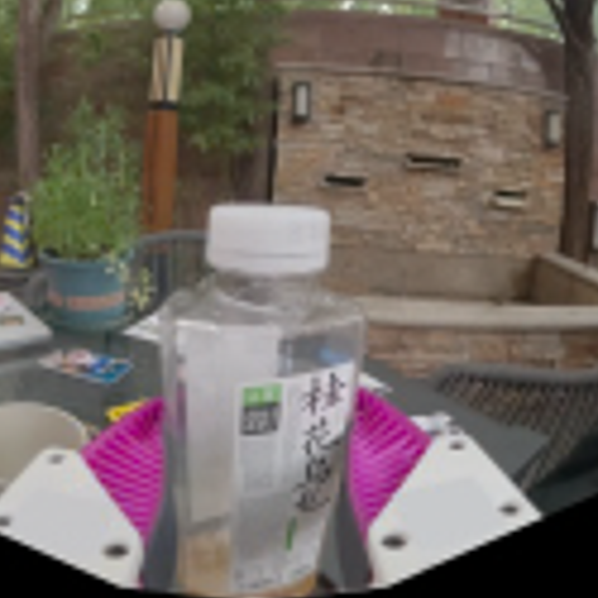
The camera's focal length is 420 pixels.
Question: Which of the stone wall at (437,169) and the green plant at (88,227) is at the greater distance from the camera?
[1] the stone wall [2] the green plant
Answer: [1] the stone wall

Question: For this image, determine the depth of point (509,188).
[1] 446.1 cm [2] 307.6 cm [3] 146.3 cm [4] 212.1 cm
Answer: [2] 307.6 cm

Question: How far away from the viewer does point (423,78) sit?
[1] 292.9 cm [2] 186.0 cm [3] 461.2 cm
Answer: [1] 292.9 cm

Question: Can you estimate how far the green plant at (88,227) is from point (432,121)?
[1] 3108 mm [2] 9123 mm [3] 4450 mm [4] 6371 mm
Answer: [1] 3108 mm

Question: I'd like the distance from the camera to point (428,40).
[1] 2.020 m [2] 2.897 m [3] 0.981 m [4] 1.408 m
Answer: [2] 2.897 m

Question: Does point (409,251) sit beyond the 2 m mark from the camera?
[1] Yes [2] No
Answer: [1] Yes

